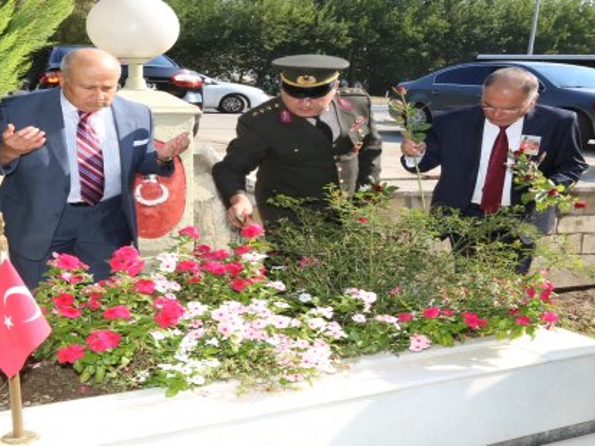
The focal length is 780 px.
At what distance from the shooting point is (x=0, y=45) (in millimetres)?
2643

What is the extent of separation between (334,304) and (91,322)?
962 millimetres

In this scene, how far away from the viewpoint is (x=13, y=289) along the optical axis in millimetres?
2089

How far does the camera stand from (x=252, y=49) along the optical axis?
31760 millimetres

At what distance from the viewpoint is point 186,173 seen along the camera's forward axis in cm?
408

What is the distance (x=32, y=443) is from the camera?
87.5 inches

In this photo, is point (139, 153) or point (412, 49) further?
point (412, 49)

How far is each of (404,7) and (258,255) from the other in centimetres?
3400

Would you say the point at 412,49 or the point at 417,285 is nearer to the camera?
the point at 417,285

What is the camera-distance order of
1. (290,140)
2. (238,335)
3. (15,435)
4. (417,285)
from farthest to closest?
(290,140) > (417,285) > (238,335) > (15,435)

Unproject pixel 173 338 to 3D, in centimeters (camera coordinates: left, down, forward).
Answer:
(45, 42, 280)

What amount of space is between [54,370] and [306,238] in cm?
129

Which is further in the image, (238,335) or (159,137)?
(159,137)

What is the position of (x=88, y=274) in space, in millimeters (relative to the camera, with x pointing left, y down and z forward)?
(838, 205, 3080)

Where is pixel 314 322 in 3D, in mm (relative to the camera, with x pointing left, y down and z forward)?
(-64, 378, 2944)

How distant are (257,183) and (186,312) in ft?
4.75

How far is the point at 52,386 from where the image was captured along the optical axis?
105 inches

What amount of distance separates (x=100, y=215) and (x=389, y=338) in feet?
4.38

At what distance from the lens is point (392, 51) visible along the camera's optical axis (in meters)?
33.7

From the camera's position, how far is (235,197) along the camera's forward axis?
382 cm

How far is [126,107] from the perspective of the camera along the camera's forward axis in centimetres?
338

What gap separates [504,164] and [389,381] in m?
1.51

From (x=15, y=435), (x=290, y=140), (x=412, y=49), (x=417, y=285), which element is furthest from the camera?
(x=412, y=49)
